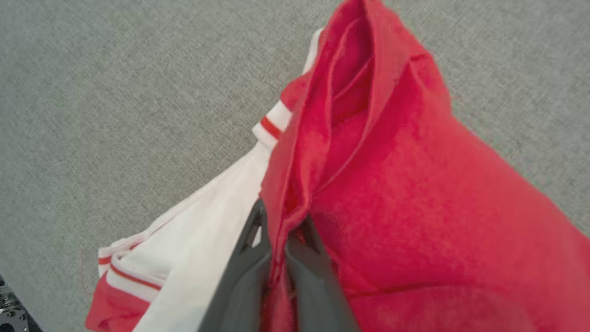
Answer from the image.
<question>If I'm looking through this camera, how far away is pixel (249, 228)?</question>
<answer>Estimated at 8.7 centimeters.</answer>
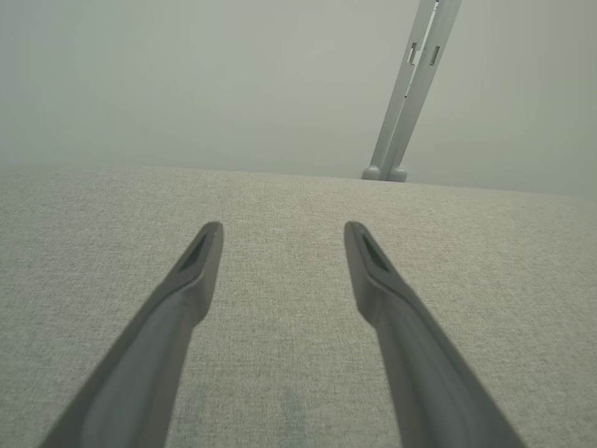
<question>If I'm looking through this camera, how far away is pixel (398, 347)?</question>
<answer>Estimated at 6.9 centimeters.</answer>
